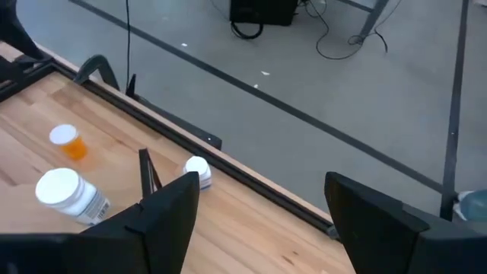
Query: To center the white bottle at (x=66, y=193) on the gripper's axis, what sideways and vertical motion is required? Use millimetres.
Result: left 187 mm, then down 83 mm
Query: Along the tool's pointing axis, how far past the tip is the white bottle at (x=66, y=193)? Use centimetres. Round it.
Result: 11 cm
